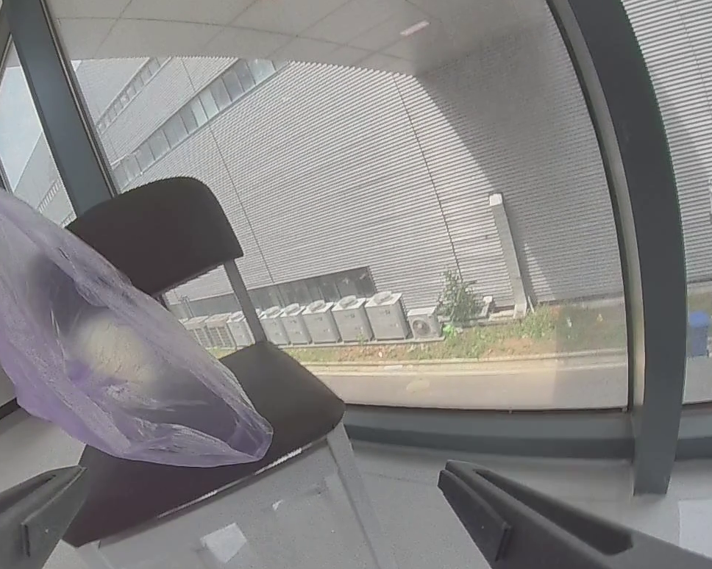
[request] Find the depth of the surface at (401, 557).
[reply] approximately 25.0 inches
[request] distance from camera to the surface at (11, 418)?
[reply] approximately 75.3 inches
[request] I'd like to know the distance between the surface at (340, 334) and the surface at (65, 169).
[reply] approximately 43.8 inches
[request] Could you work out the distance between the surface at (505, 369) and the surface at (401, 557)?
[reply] approximately 16.9 inches
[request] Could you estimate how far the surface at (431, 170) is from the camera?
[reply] approximately 28.5 inches
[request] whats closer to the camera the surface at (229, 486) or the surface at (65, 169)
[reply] the surface at (229, 486)
